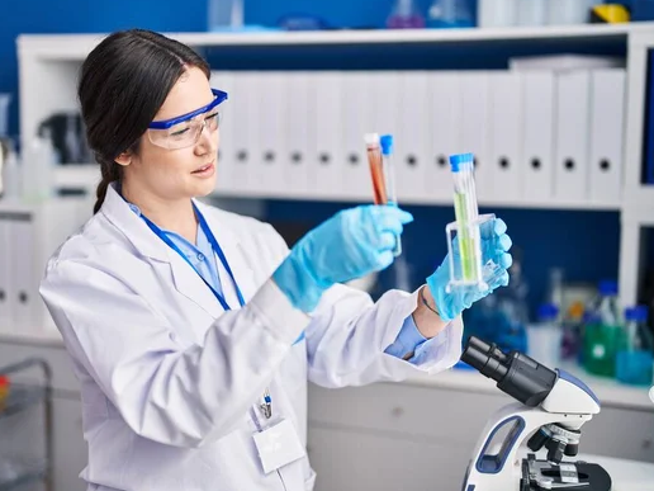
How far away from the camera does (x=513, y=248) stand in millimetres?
2580

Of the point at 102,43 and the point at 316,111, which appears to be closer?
the point at 102,43

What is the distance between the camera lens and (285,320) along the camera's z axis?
1203 millimetres

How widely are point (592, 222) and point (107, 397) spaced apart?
1.56m

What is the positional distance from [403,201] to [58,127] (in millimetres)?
1066

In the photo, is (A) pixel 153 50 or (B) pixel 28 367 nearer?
(A) pixel 153 50

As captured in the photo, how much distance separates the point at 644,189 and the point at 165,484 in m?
1.36

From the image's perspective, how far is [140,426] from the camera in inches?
49.3

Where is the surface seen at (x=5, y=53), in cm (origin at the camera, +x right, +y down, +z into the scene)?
(-107, -64, 311)

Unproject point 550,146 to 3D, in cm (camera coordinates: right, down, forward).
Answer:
(54, -24, 229)

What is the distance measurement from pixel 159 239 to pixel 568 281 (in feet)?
4.62

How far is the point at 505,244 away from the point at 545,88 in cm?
101

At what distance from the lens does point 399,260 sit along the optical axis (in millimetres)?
2636

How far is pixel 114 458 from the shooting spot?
146 cm

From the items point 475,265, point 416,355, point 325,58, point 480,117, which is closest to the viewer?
point 475,265

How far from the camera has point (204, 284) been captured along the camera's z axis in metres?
1.54

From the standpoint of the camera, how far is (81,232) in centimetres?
154

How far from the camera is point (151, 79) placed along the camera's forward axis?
142 cm

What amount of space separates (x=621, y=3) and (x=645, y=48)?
331mm

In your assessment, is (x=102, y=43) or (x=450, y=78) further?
(x=450, y=78)

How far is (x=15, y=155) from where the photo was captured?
9.44 ft

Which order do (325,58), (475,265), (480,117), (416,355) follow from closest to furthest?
1. (475,265)
2. (416,355)
3. (480,117)
4. (325,58)

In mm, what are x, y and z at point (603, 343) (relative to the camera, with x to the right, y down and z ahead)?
(652, 230, 2228)
